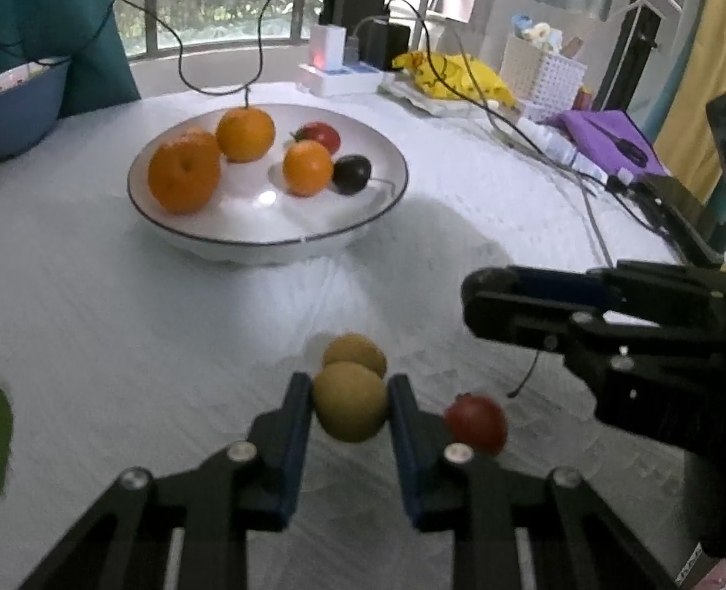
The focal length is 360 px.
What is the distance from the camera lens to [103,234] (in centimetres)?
17.9

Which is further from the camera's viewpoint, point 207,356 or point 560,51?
point 560,51

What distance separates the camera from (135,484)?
0.205ft

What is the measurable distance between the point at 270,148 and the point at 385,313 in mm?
165

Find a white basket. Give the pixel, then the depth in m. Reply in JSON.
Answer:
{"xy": [543, 76], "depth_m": 0.384}

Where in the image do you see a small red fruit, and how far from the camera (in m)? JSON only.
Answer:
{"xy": [475, 422], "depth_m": 0.120}

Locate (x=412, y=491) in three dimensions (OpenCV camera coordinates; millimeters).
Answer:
(12, 47, 77)

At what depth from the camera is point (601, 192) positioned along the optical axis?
0.33 meters

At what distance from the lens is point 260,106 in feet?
0.85

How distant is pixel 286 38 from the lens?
1.53 m

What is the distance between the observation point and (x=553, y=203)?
0.941 feet

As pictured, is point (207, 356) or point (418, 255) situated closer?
point (207, 356)

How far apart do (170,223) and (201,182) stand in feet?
0.10

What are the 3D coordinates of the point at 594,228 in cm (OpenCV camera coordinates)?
(20.9, -6.0, 27.3)

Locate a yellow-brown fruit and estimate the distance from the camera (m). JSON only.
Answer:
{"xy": [349, 409], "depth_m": 0.108}

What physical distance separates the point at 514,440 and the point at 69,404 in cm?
19.7

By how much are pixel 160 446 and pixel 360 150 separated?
23.0 cm

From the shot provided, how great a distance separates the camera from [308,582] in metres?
0.09

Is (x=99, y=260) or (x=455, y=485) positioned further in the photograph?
(x=99, y=260)

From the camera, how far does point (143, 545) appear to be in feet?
0.17
